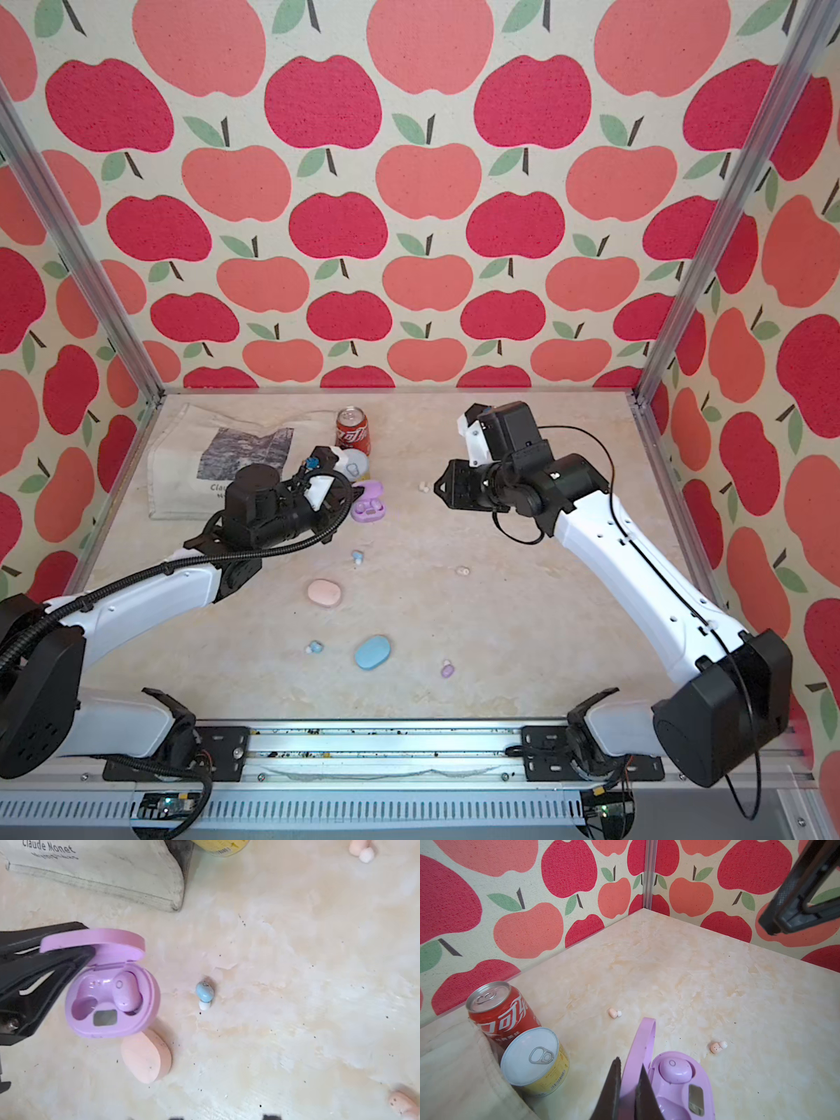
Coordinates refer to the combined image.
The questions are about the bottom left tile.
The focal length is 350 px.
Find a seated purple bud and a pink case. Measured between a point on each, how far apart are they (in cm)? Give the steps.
Seated purple bud: at (128, 993), depth: about 19.0 cm
Pink case: at (146, 1056), depth: about 36.8 cm
Gap across the image: about 9.1 cm
Depth gap = 36.8 - 19.0 = 17.8 cm
Total distance = sqrt(gap across the image^2 + depth gap^2) = sqrt(9.1^2 + 17.8^2) = 20.0 cm
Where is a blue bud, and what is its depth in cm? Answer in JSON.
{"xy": [204, 993], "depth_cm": 35.8}
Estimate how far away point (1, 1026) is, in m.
0.182
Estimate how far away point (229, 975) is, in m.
0.361
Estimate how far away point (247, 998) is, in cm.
34.8
